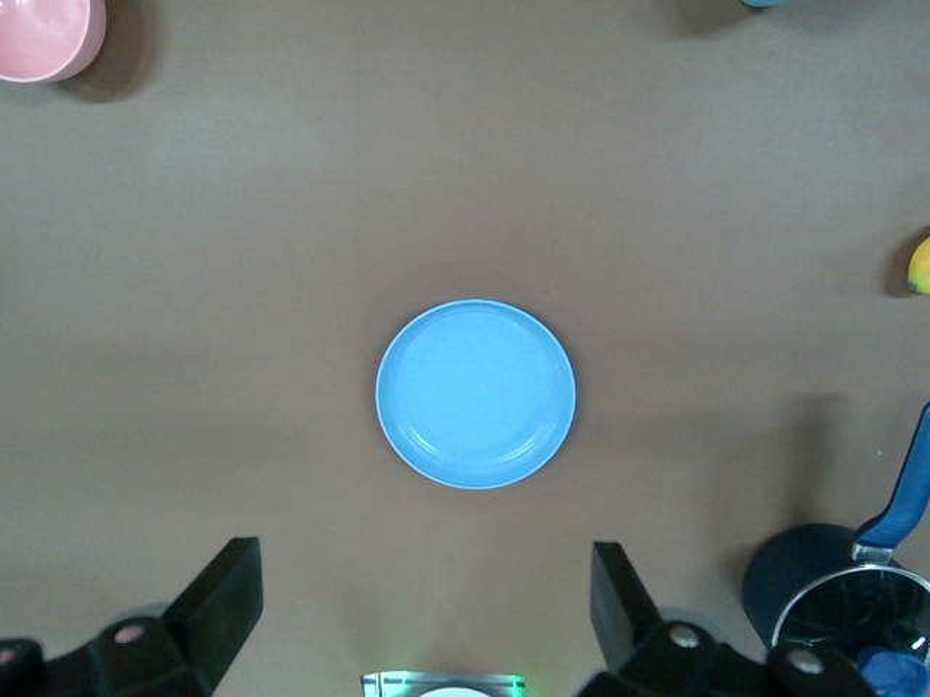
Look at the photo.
Prompt: How far from the camera would you say the blue plate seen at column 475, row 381 is? A rough figure will do. Answer in a sentence.
Response: The photo places the blue plate at a depth of 58 centimeters.

Prompt: How far across, left or right, is the blue plate from the jaws? A rough figure will do. Answer in a sentence.
Response: The arm's lateral step to align the jaws with the blue plate is 2 centimeters to the right.

